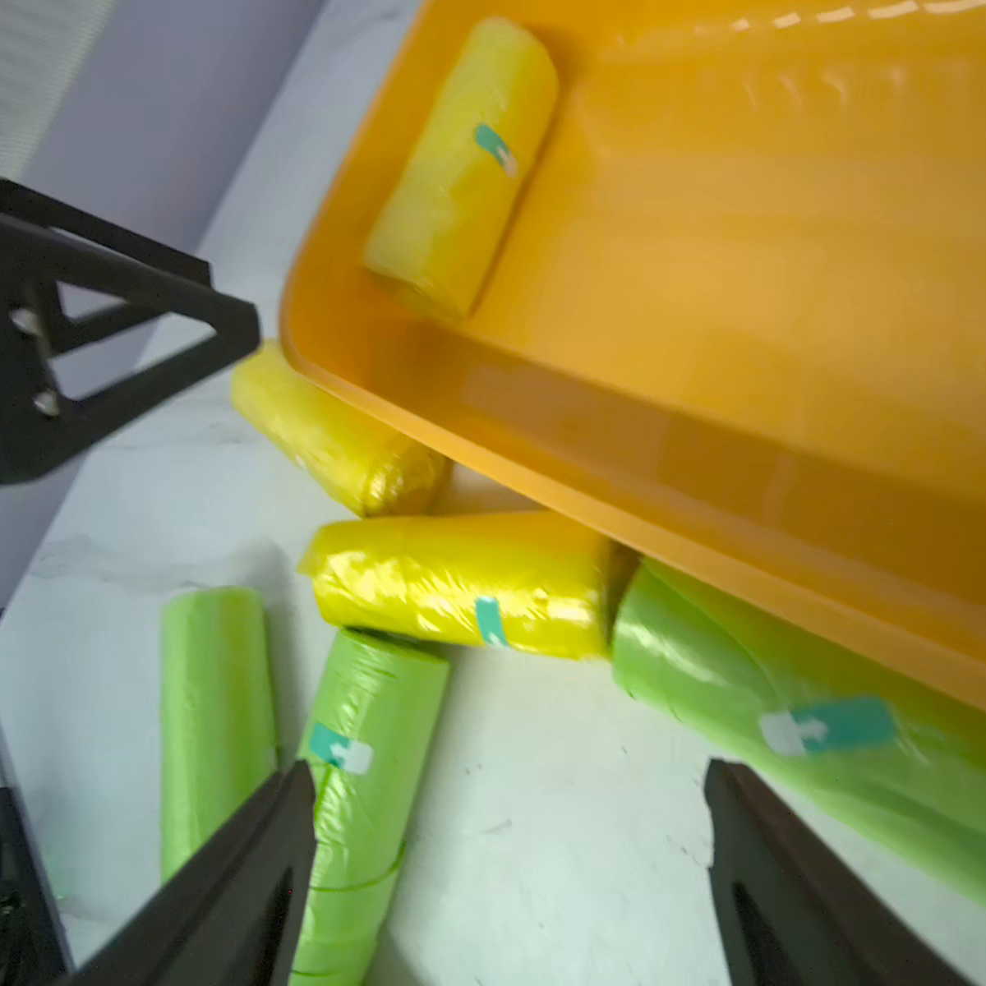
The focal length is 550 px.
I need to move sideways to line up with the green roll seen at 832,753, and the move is three inches to the right.
